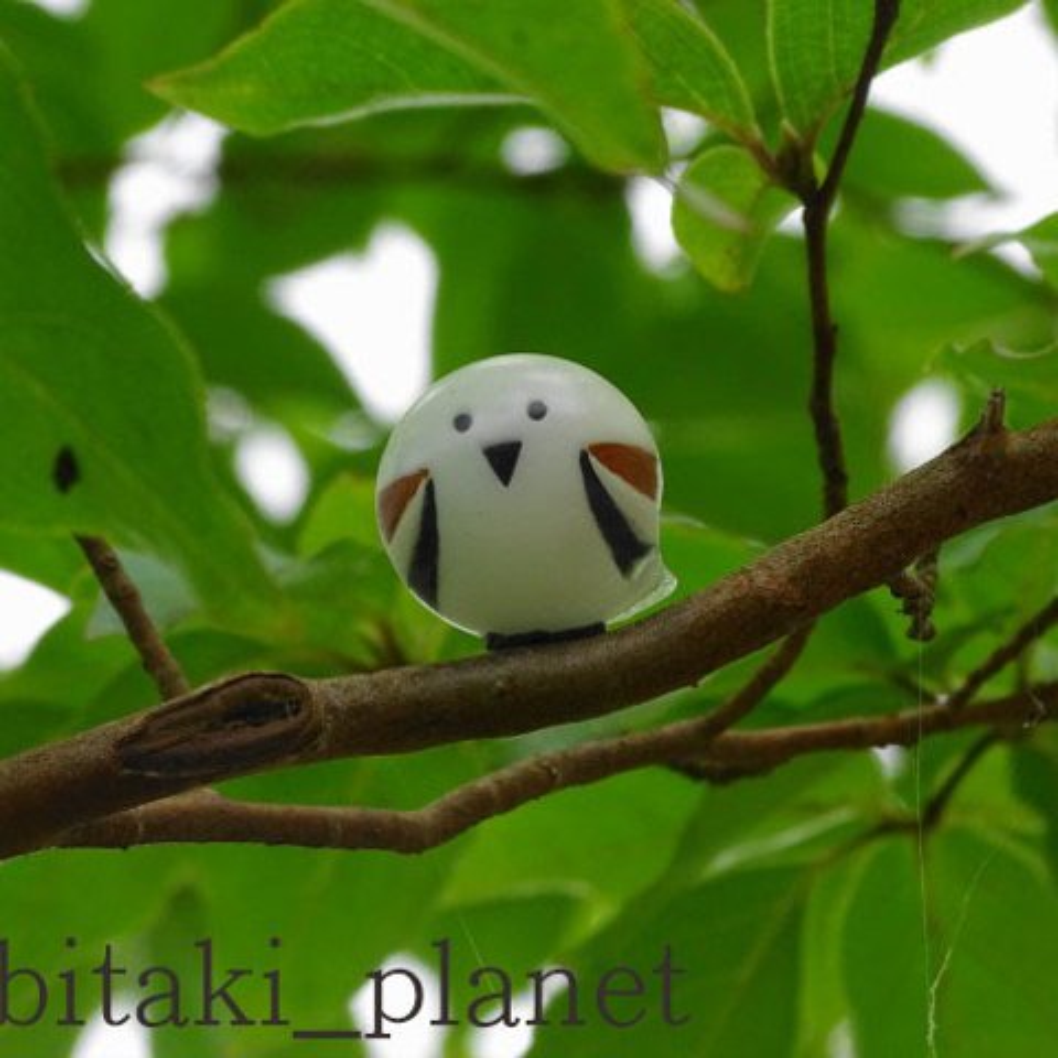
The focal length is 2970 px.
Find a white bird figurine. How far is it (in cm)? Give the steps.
Pixel: (523, 501)
Endpoints: (419, 400), (638, 609)
Size in pixels = √((638 − 419)² + (609 − 400)²) = 303 px
True size ≈ 2.6 cm
Distance = focal length × true size / size in pixels = 2970 × 2.6 / 303 = 25.5 cm
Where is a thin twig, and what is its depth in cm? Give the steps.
Pixel: (135, 618)
Endpoints: (89, 536), (179, 695)
Size in pixels = √((179 − 89)² + (695 − 536)²) = 183 px
True size ≈ 1.7 cm
Distance = focal length × true size / size in pixels = 2970 × 1.7 / 183 = 27.6 cm
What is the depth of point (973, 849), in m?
0.344
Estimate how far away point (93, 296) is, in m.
0.267
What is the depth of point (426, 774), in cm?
32.4
